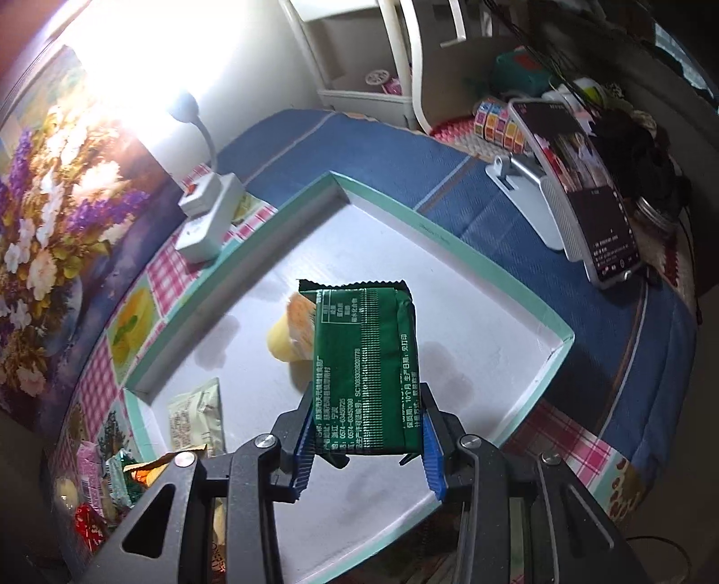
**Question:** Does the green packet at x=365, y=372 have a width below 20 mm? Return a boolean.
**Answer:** False

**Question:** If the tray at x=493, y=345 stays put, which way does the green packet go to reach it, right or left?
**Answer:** right

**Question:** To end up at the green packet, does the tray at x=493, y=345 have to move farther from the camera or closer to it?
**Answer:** closer

